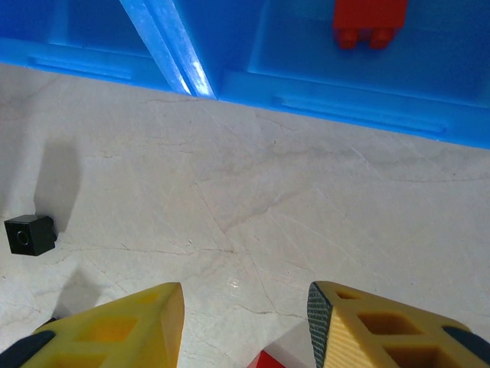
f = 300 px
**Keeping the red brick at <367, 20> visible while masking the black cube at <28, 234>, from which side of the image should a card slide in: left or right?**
Left.

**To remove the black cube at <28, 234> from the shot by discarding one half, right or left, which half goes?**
Left.

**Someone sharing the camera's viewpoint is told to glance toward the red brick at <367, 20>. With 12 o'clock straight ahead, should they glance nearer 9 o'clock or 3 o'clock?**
3 o'clock.

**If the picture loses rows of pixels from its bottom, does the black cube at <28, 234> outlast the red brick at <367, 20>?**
No.

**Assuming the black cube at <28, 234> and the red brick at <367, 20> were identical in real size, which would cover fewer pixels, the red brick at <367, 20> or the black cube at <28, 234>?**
The black cube.

